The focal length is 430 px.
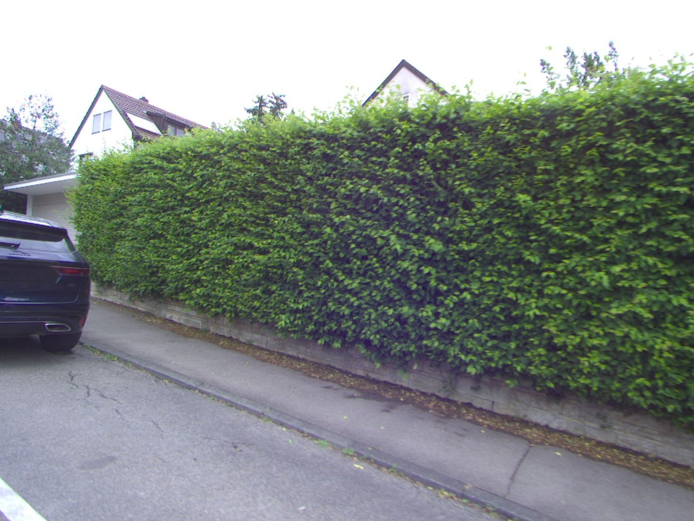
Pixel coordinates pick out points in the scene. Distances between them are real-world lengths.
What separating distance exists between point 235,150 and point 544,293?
4.75 metres

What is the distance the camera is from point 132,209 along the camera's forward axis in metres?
8.00

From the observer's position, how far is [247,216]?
621 cm

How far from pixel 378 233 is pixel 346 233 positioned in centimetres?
41

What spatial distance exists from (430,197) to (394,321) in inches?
55.6

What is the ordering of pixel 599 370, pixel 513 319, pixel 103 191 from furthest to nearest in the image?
pixel 103 191, pixel 513 319, pixel 599 370

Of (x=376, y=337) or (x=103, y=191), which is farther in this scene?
(x=103, y=191)

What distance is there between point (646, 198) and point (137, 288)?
8309 mm

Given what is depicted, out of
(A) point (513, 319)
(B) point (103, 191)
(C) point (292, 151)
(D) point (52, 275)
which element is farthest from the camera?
(B) point (103, 191)

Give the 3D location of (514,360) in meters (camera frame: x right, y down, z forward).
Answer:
(1.70, 0.97, 4.24)

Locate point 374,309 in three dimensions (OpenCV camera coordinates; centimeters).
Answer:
(33, 56, 507)

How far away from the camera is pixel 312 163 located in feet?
18.3

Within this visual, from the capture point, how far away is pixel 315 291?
568 cm

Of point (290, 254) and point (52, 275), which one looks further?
point (290, 254)

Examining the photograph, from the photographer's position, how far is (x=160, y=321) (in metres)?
8.09

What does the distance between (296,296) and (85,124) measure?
3628 cm

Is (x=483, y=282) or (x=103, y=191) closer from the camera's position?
(x=483, y=282)

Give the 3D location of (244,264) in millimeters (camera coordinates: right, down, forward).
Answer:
(-1469, 55, 6276)

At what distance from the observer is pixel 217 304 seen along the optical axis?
682 centimetres

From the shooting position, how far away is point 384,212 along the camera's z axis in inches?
197

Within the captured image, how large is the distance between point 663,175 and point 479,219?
1613 mm

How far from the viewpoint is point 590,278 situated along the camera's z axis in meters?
3.77

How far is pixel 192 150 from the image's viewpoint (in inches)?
275
